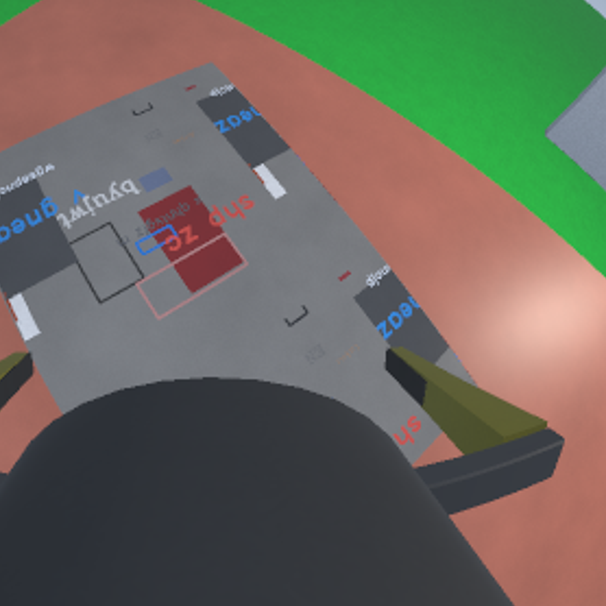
farther of the book at (x=192, y=258) and the surface at (x=260, y=16): The surface at (x=260, y=16)
the surface at (x=439, y=68) vs the surface at (x=341, y=236) nearer: The surface at (x=341, y=236)
the surface at (x=282, y=319) camera distance: 16.7 centimeters
distance from camera to the surface at (x=186, y=42): 21.7 centimeters
camera range to the surface at (x=299, y=232): 18.0 centimeters
line length the book at (x=192, y=258) to the surface at (x=299, y=232): 4.8 centimeters
line length the surface at (x=186, y=42) to the surface at (x=439, y=68): 151.2 centimeters
3D dist the surface at (x=260, y=16) to the surface at (x=301, y=249): 139.8 centimeters
